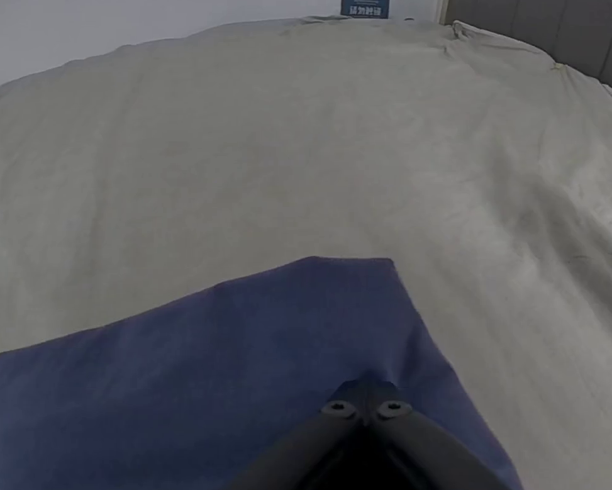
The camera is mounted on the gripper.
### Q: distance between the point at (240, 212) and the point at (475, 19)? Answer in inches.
Approx. 41 in.

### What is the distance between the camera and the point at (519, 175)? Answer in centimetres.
Approx. 32 cm.

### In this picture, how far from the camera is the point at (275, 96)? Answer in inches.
Approx. 17 in.

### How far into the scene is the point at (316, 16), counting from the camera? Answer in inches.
Approx. 38 in.

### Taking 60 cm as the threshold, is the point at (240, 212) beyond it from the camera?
No.

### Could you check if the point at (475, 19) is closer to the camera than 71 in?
Yes.

